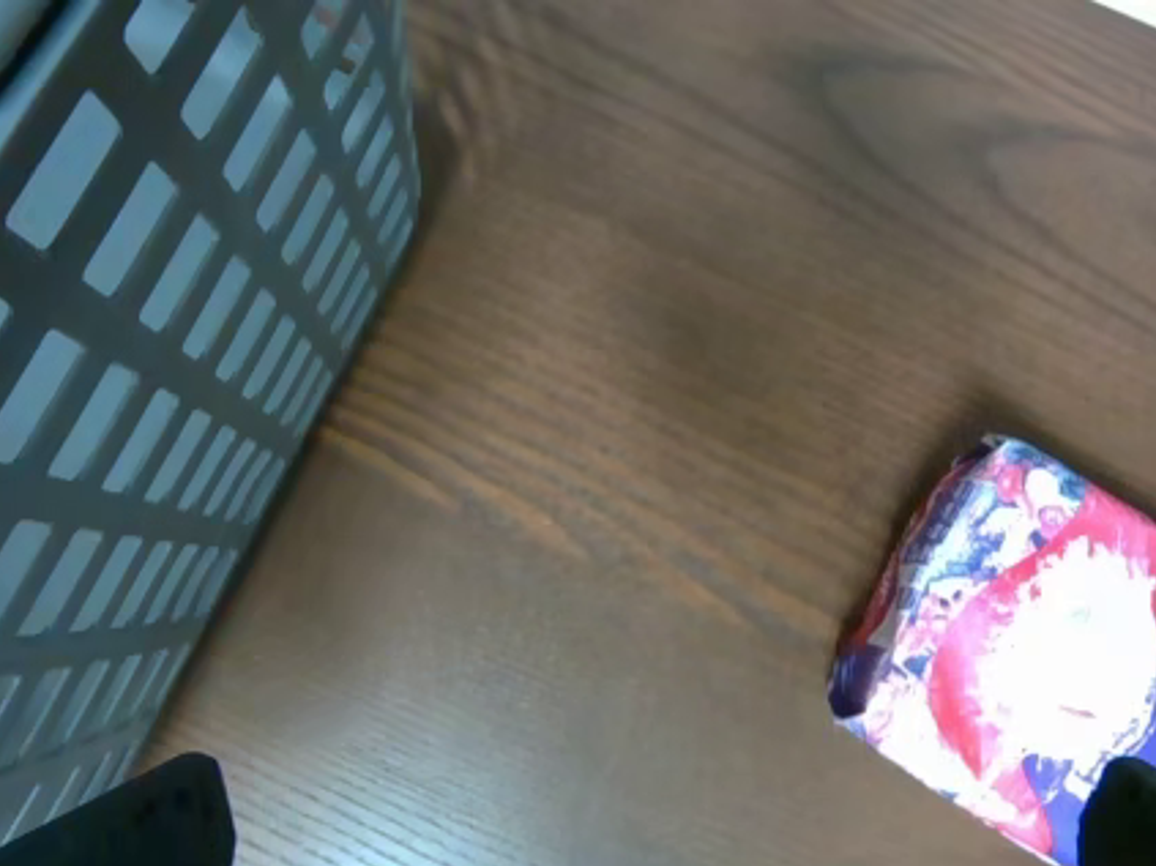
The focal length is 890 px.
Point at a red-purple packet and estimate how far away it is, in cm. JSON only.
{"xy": [1034, 654], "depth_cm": 32.2}
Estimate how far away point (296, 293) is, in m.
0.26
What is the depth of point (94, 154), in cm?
15.2
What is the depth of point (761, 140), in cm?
41.6
